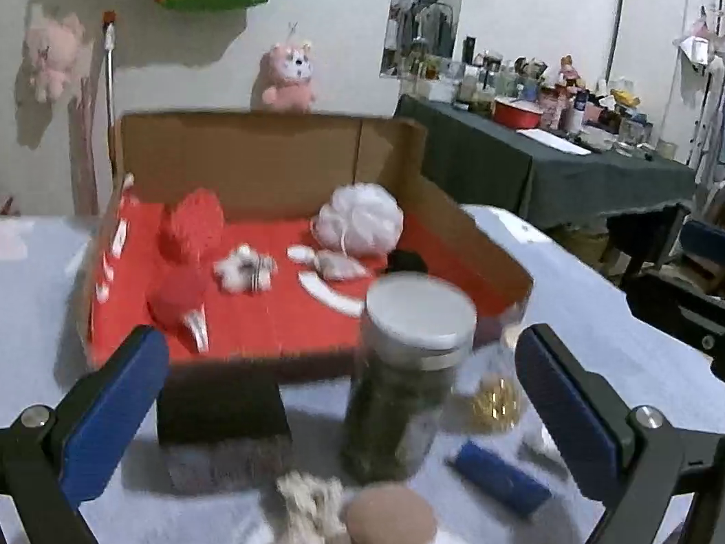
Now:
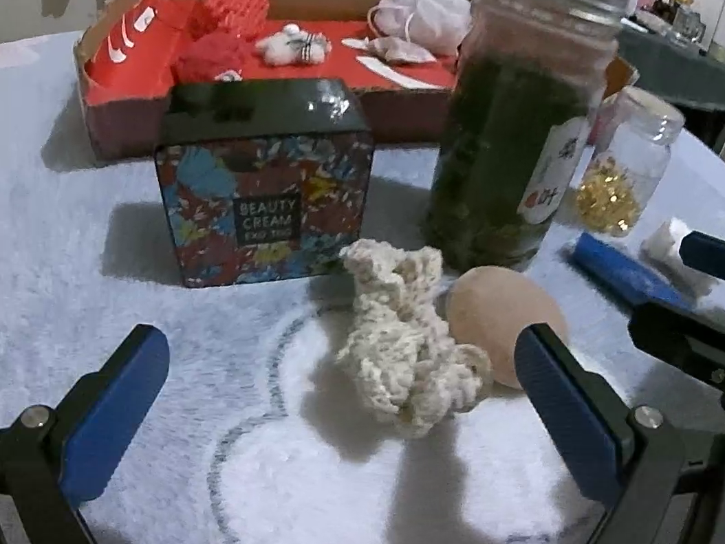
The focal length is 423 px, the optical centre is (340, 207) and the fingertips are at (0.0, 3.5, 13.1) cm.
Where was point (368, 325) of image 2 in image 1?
[294, 533]
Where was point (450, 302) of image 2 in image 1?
[350, 513]
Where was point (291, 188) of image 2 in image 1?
[244, 461]
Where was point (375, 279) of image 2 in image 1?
[297, 507]
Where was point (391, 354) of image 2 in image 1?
out of view
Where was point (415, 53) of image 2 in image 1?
[348, 268]
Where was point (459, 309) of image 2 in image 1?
[355, 518]
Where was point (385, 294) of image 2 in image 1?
[304, 513]
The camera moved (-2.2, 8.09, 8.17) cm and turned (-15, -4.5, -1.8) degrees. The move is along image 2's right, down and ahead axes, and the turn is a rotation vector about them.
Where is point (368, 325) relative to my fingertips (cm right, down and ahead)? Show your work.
Match in image 1: (294, 533)
Lens distortion: too large to triangulate
Depth ≈ 12.6 cm
Right of the camera = (x - centre x) * depth / focal length = (368 - 340) * 12.6 / 423 = 0.8 cm
Down from the camera = (y - centre y) * depth / focal length = (325 - 207) * 12.6 / 423 = 3.5 cm
Offset = (right, down, depth) - fingertips = (0.8, 3.5, 12.6) - (0.0, 3.5, 13.1) = (0.8, 0.0, -0.5) cm
If I closed now, would that point be between the fingertips? yes
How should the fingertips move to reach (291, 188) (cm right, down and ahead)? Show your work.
Match in image 1: (244, 461)
Lens distortion: too large to triangulate
Depth ≈ 13.2 cm
Right of the camera = (x - centre x) * depth / focal length = (291 - 340) * 13.2 / 423 = -1.5 cm
Down from the camera = (y - centre y) * depth / focal length = (188 - 207) * 13.2 / 423 = -0.6 cm
Offset = (right, down, depth) - fingertips = (-1.5, -0.6, 13.2) - (0.0, 3.5, 13.1) = (-1.5, -4.1, 0.1) cm
If I closed now, would that point be between the fingertips? no
